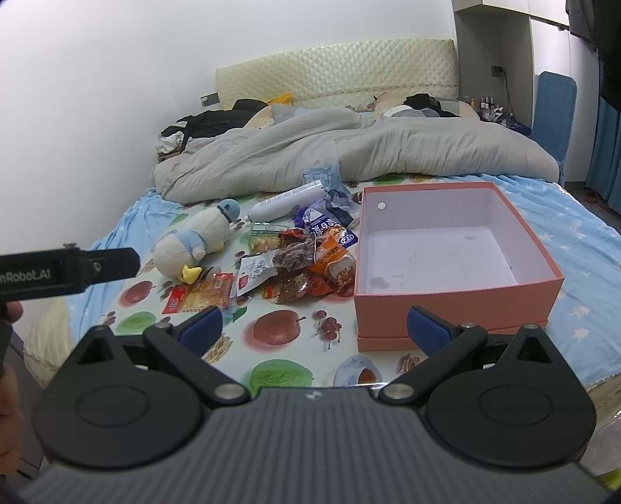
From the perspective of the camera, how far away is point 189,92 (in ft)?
6.701

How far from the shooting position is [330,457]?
0.127 feet

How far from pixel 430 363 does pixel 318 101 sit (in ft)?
7.001

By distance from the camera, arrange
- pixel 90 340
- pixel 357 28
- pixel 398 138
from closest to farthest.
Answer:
pixel 90 340 < pixel 398 138 < pixel 357 28

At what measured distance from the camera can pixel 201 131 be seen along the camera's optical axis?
1.592 m

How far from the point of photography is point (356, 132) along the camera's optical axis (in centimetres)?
99.6

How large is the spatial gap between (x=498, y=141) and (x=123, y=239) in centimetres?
134.9

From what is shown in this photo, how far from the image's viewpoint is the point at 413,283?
51.0cm

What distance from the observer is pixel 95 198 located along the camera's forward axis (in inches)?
51.77

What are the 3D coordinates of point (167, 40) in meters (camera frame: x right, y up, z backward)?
(-1.230, 1.673, -1.743)

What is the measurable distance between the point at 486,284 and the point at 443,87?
73.20 inches

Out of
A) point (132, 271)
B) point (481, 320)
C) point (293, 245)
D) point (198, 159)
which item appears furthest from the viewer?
point (198, 159)

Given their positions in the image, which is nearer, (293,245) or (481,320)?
(481,320)

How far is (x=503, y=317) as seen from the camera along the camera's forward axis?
1.071 feet

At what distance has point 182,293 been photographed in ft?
1.951

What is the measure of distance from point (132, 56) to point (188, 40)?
51.8 cm

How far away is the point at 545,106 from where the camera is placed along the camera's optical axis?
1.212 metres

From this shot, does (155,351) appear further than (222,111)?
No

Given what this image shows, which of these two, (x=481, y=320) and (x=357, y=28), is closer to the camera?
(x=481, y=320)

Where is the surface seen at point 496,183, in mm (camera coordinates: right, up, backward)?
(566, 176, -753)

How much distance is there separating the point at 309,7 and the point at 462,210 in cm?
195.2

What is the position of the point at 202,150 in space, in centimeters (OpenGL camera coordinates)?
(-51.9, 41.6, -121.8)

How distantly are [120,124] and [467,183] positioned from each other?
197.5cm
